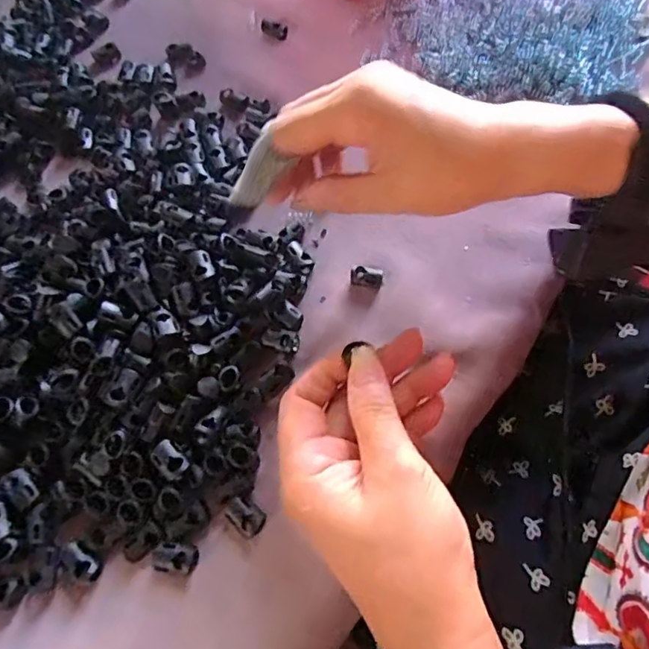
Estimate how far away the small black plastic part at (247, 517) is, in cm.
28.0
